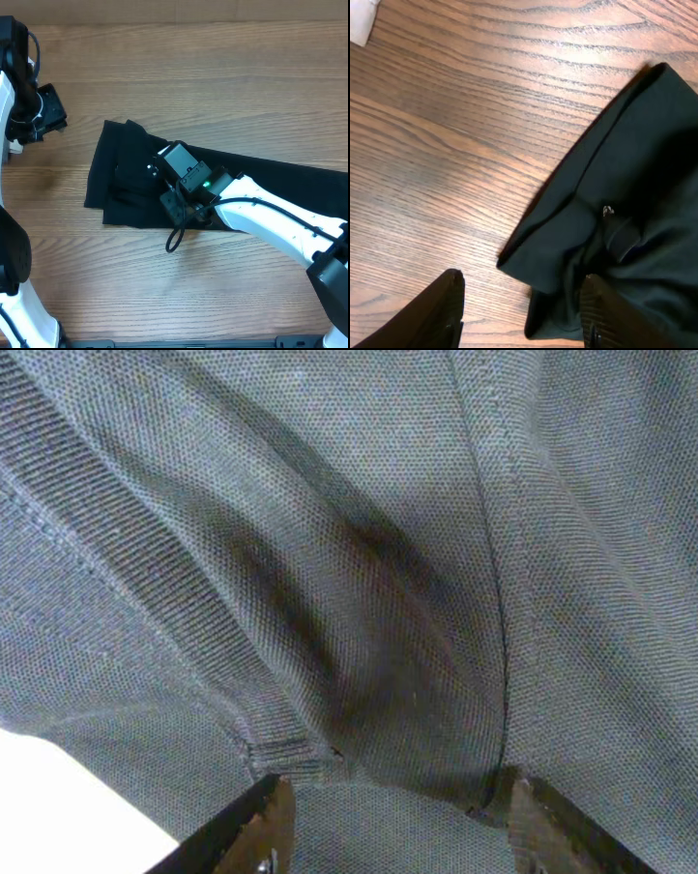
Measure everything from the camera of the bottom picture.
> What lateral offset do the fingertips have to make up to be aligned with the knit fabric @ column 421, row 531? Measure in cm.
0.4 centimeters right
> Along the approach direction, how far is the knit fabric @ column 421, row 531 past the fingertips?
(1) 6.4 centimeters
(2) 3.3 centimeters
(2)
